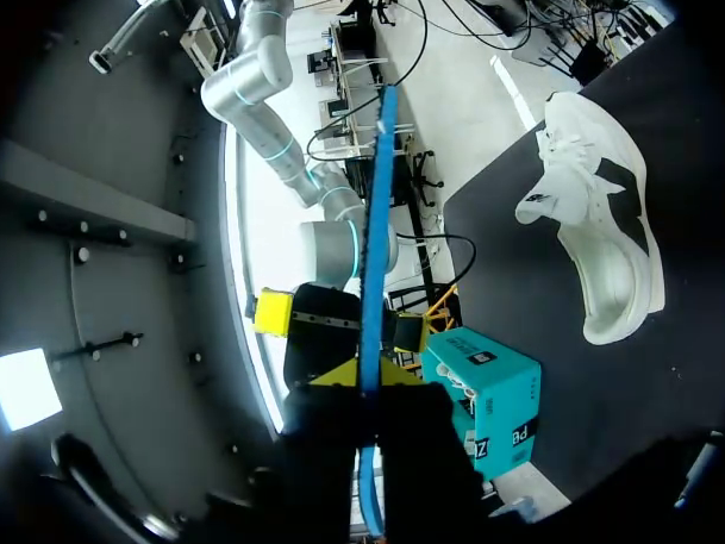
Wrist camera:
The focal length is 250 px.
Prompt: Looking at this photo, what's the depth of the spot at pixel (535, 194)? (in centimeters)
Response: Approx. 18cm.

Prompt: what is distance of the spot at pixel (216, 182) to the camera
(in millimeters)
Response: Approx. 2966mm.

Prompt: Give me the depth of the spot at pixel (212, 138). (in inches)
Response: Approx. 116in.

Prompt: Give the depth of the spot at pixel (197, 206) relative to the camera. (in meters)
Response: Approx. 2.97m.

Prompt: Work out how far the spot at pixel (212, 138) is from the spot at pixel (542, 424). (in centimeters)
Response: Approx. 442cm.

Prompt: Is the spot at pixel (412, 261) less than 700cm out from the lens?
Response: Yes.

